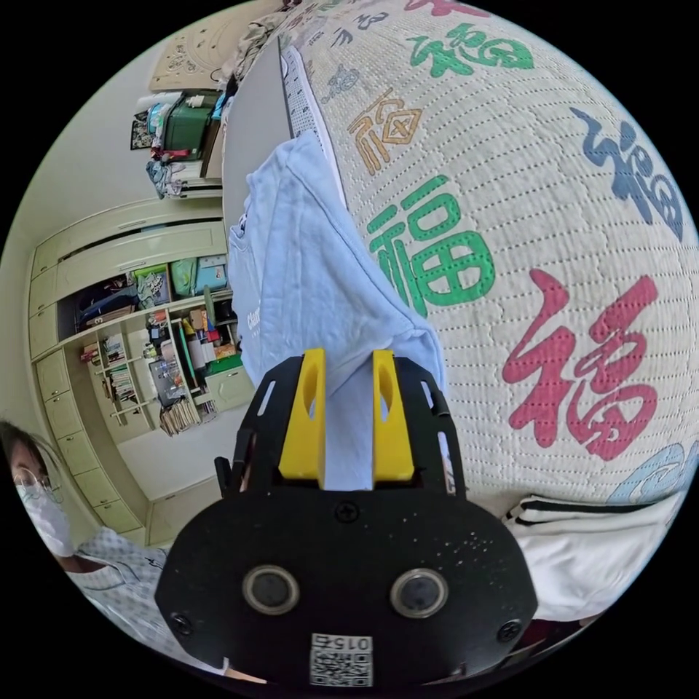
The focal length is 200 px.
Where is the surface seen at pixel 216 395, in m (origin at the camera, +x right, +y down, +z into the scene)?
(-1.765, 0.531, 2.324)

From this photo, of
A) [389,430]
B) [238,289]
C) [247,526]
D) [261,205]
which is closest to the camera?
[247,526]

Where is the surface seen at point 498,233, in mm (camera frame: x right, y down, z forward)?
(108, -89, 112)

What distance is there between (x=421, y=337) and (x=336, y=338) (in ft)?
0.374

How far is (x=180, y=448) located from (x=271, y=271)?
3242 millimetres

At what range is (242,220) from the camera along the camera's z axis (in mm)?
398

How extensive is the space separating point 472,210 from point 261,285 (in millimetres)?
426

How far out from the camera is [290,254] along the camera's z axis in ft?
0.926

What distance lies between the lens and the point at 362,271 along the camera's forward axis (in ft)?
0.644

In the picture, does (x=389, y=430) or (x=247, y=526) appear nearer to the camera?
(x=247, y=526)

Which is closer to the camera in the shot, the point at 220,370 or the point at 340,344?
the point at 340,344

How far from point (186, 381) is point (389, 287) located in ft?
9.215

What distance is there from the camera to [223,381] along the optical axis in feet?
7.777

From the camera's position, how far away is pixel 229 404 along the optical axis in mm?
2457

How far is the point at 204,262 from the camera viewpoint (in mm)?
2170

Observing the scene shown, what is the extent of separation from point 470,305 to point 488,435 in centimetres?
12.3

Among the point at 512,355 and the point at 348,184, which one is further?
the point at 348,184

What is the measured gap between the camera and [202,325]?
2.230 meters

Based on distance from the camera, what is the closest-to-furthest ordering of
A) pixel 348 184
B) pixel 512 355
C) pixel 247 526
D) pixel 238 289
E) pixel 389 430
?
pixel 247 526, pixel 389 430, pixel 512 355, pixel 348 184, pixel 238 289

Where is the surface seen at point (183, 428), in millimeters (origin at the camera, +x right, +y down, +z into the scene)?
(-2163, 946, 2028)

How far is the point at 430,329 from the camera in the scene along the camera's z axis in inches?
7.00

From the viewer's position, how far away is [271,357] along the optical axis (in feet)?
1.468

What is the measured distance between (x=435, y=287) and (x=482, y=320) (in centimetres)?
5.1
